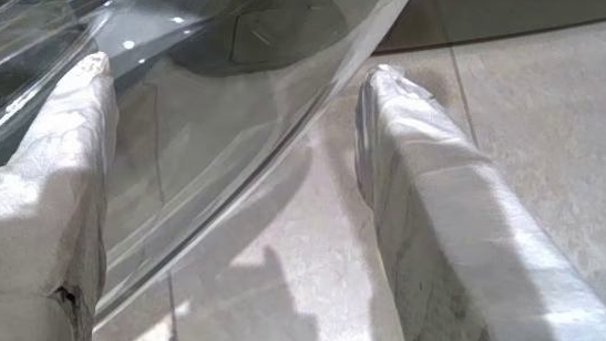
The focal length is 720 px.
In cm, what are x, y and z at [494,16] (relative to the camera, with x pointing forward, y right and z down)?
(77.1, 19.2, -16.0)

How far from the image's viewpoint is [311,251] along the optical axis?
73.7 cm

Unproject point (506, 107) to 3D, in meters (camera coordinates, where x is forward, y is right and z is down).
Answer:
(0.815, 0.213, -0.069)

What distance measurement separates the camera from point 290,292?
28.41 inches

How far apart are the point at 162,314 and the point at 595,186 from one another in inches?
18.15

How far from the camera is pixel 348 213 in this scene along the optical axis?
75.5cm

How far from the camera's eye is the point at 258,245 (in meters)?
0.732

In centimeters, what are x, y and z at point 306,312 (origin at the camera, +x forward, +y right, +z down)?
(71.8, 0.0, 13.7)

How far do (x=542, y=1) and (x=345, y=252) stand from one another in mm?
321

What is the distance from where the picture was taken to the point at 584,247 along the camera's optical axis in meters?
0.775

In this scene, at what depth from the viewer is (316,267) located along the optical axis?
0.733 meters

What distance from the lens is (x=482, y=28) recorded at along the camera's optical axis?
795 mm

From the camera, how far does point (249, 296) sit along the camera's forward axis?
71.5 centimetres

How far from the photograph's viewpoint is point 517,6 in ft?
2.494

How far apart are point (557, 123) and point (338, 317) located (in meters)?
0.317
